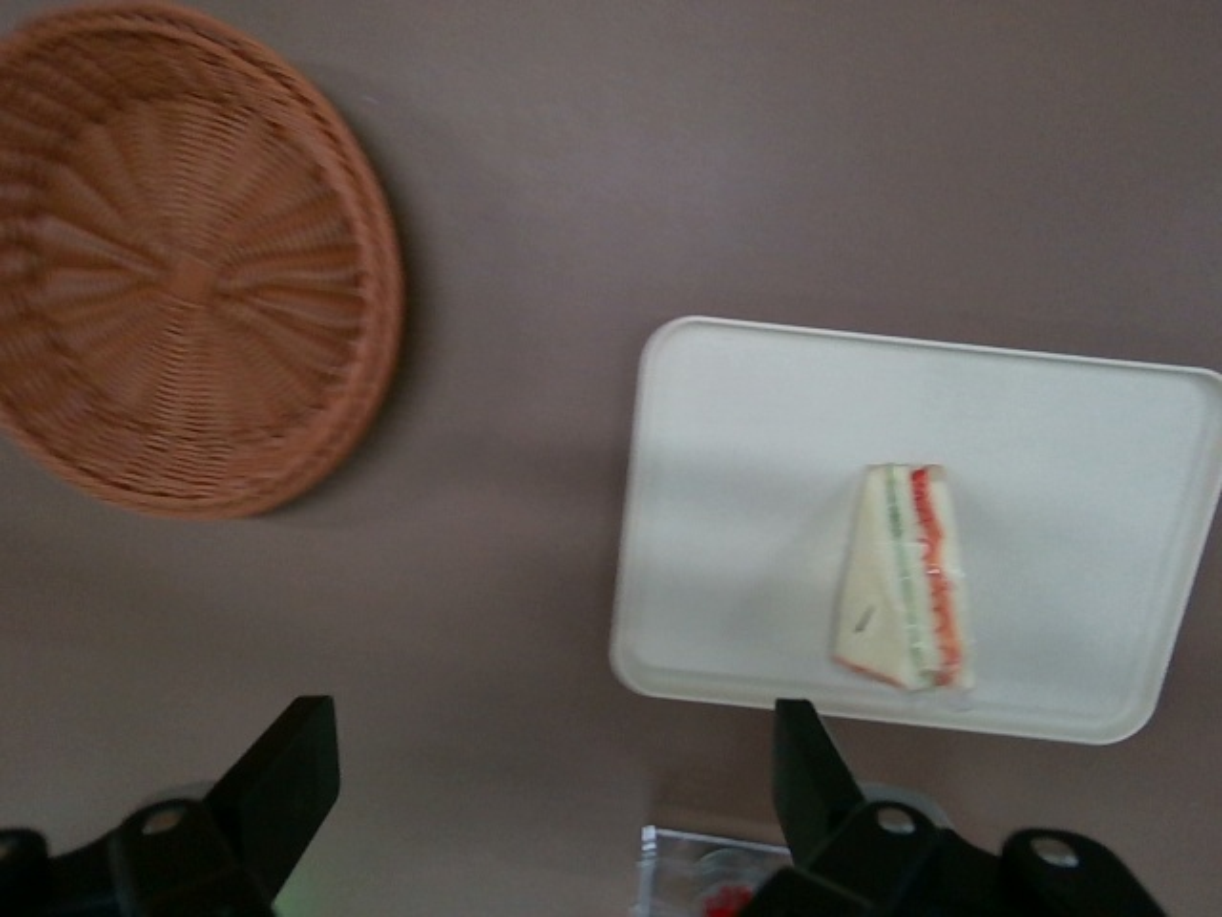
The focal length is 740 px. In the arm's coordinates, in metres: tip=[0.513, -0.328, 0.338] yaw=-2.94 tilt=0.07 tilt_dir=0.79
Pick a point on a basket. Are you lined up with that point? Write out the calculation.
Basket: at (201, 272)
Going straight down, the gripper lands at: (624, 443)
Offset right in the image ≈ -0.270 m
Offset up in the image ≈ 0.113 m
Image right, in the arm's axes = (cos(yaw), sin(yaw)) = (cos(-2.94), sin(-2.94)) = (-0.980, -0.200)
Image up, in the arm's axes = (-sin(yaw), cos(yaw)) = (0.200, -0.980)
Move = offset right × image right + offset up × image up = -0.270 × (-0.980, -0.200) + 0.113 × (0.200, -0.980) = (0.287, -0.057) m
New position = tip + move = (0.513, -0.328) + (0.287, -0.057) = (0.800, -0.385) m
Length of the move = √(0.287² + (-0.057)²) = 0.293 m
Lined up (within 0.02 m)? 0.293 ≥ 0.02, so no
